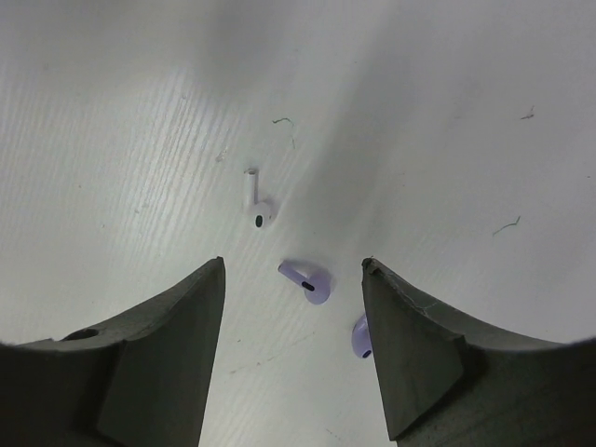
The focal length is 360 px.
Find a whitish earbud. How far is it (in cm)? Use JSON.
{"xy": [259, 211], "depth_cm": 20.3}
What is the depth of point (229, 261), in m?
0.21
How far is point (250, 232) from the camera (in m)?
0.21
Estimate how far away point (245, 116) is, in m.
0.19
